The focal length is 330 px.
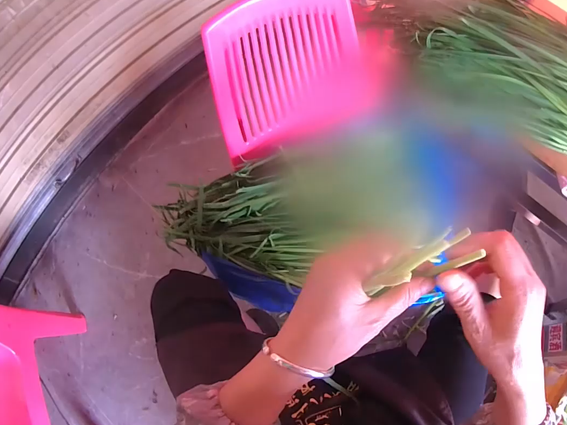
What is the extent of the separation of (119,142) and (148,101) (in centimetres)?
19.3

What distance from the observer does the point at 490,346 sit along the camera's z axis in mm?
187

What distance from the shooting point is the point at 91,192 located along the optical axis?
3.487ft

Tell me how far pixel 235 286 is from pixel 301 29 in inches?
17.96

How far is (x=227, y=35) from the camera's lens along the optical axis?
0.47 m

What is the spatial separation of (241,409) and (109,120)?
3.528ft

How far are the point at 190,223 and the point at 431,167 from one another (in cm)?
42.5

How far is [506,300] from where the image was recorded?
0.595 ft

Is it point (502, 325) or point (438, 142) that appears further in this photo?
point (438, 142)

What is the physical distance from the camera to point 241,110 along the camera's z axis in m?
0.60

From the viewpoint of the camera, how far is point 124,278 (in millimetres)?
948

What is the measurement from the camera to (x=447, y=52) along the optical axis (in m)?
0.47

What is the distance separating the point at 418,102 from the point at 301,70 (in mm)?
226

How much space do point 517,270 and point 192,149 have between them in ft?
3.55

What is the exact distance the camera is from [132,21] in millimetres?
834

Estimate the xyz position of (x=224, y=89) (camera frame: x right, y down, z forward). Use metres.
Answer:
(-0.107, -0.210, 0.542)

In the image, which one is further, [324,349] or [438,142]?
[438,142]

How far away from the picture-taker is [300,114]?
2.112 feet

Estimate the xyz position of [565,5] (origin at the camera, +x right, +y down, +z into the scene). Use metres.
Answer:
(0.854, -0.695, 0.618)

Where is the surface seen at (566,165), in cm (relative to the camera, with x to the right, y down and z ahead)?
(46.1, -8.4, 40.1)
